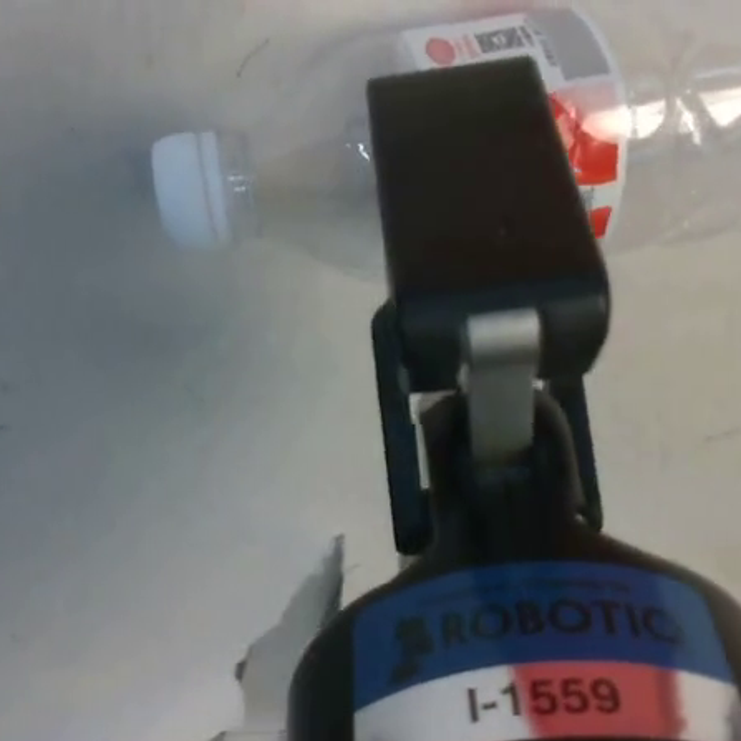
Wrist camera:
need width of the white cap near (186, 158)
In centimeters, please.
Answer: 1.9
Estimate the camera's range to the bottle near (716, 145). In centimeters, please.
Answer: 27.1
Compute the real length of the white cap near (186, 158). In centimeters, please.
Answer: 3.1
